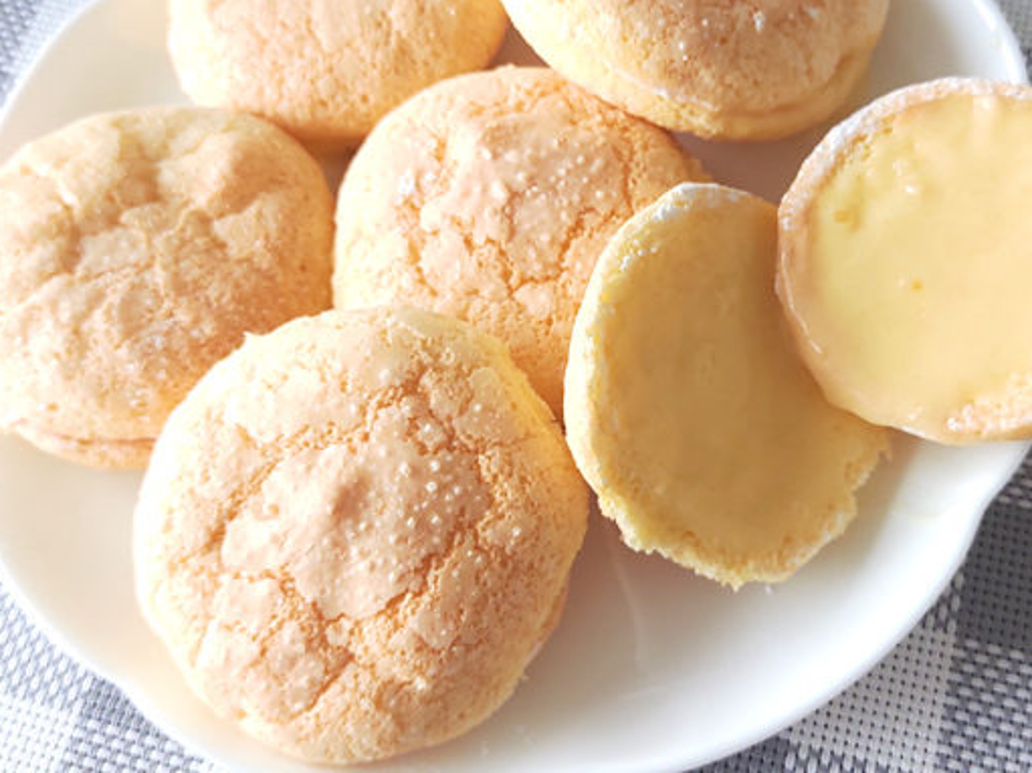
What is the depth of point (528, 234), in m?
0.185
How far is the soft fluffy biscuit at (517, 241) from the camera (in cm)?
20.4
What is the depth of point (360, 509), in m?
0.159
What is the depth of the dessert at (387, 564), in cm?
17.8
